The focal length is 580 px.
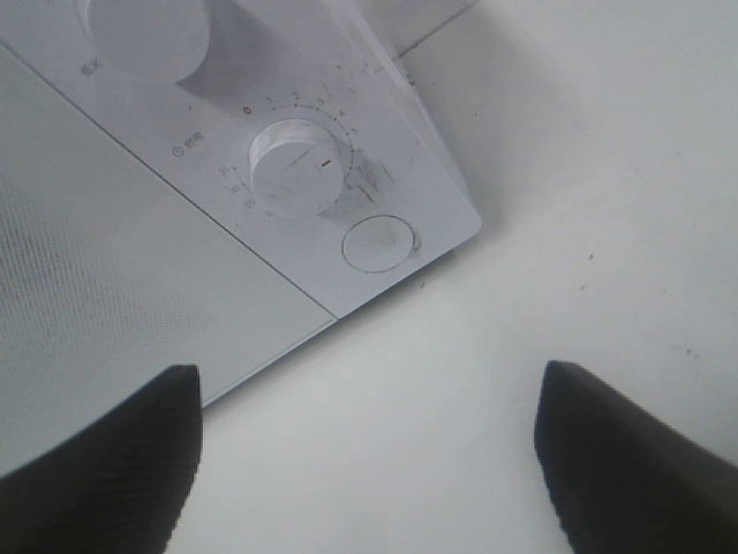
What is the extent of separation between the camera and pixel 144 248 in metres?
0.254

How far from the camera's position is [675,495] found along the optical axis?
0.241 ft

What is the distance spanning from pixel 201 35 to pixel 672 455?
171mm

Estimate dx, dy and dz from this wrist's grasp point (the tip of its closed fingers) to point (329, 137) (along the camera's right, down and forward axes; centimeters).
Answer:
(-1.6, -7.7, 10.7)

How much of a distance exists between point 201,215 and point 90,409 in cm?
14.3

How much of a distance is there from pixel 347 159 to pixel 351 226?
3.5 cm

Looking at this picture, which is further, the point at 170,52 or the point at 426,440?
the point at 426,440

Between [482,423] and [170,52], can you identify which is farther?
[482,423]

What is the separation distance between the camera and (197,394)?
4.59 inches

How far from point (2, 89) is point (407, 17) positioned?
15.02 inches

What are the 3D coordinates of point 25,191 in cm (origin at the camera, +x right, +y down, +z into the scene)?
(-13.4, -2.5, 22.7)

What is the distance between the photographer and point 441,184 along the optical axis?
259 millimetres

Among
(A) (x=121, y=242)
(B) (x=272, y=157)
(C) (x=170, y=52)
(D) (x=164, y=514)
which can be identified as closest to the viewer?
(D) (x=164, y=514)

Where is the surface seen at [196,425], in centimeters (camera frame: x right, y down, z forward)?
(-3.5, 3.4, 11.6)

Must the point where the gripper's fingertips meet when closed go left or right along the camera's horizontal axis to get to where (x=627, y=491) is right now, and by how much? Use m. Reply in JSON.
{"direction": "right", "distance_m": 0.038}

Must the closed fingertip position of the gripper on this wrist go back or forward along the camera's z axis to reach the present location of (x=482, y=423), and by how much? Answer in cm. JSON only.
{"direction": "forward", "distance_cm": 12.0}

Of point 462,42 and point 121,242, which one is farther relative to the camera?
point 462,42

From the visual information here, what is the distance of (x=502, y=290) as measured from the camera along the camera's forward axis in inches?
10.83

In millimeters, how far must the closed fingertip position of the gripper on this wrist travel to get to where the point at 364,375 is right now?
178

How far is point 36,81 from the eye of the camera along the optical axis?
0.658ft

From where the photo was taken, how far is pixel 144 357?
0.297m

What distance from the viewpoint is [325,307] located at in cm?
29.7

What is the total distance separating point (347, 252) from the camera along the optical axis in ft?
0.897

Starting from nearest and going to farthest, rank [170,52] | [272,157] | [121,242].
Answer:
1. [170,52]
2. [272,157]
3. [121,242]

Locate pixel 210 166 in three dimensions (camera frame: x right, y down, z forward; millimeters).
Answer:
(-64, -35, 233)

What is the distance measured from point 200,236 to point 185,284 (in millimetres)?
30

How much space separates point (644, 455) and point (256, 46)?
0.586ft
